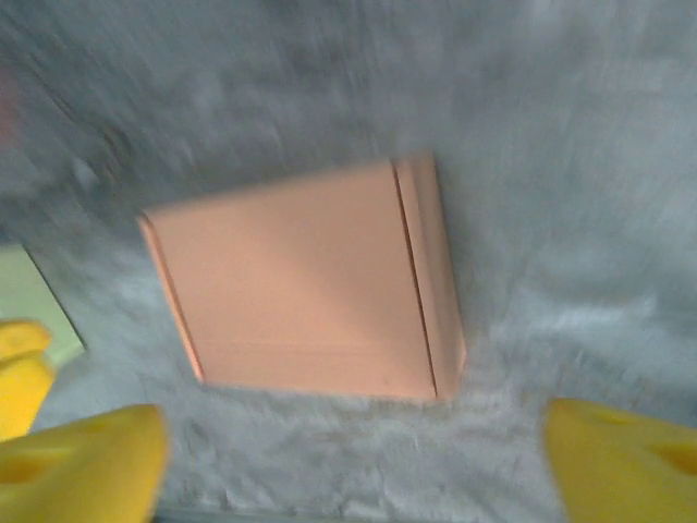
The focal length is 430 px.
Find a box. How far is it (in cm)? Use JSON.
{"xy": [310, 283], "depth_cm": 19.1}
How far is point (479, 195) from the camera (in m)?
0.189
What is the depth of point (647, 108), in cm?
15.3
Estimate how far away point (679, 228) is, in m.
0.160
